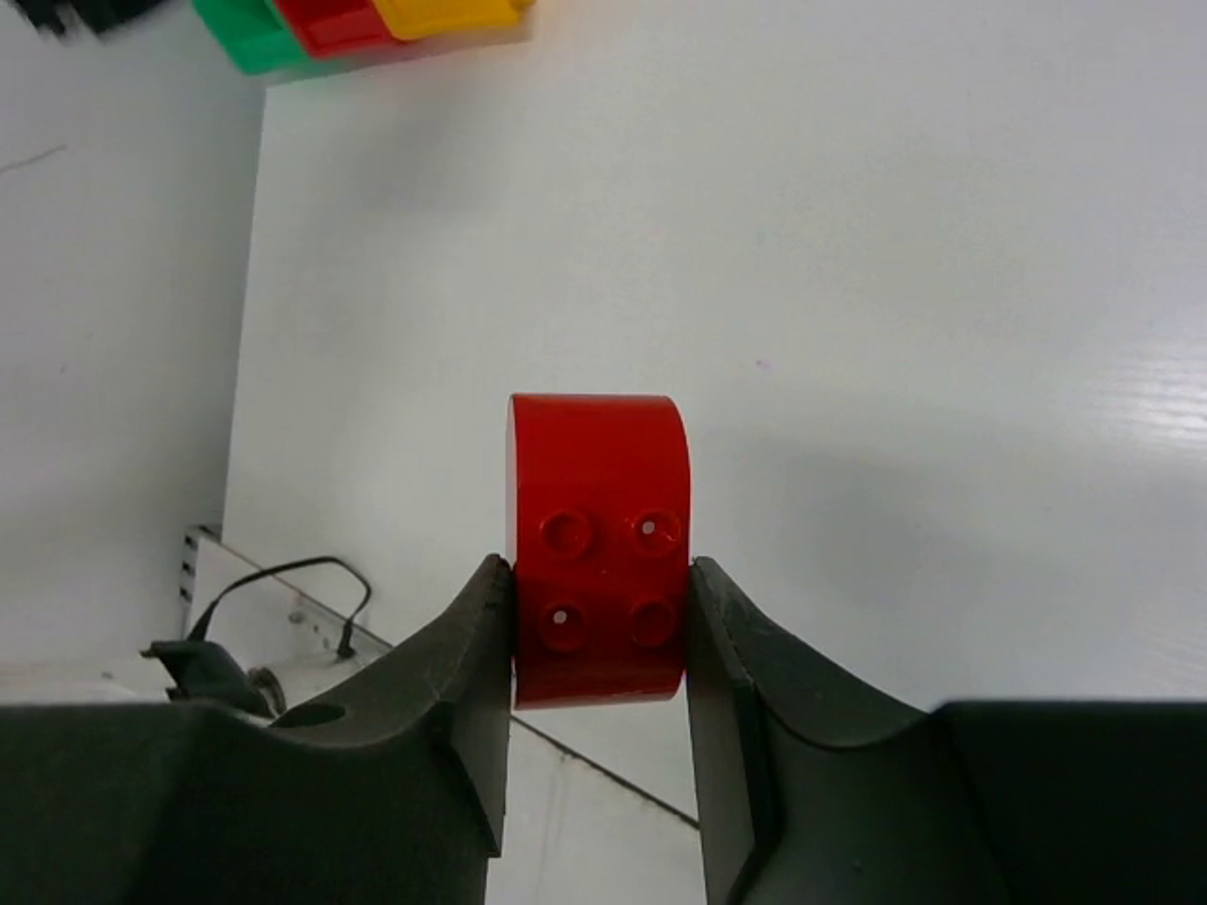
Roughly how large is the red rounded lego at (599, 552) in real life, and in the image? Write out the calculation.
Physical size: about 5.8 cm
Endpoints: (599, 396), (599, 702)
Apparent size = 702 - 396 = 306 px
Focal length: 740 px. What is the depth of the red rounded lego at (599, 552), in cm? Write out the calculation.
Depth = focal length * physical size / apparent size = 740 * 5.8 / 306 = 14.0 cm
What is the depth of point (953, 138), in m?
0.338
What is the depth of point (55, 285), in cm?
68.5
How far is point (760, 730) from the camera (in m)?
0.075
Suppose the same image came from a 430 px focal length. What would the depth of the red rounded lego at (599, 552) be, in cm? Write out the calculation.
Depth = focal length * physical size / apparent size = 430 * 5.8 / 306 = 8.2 cm
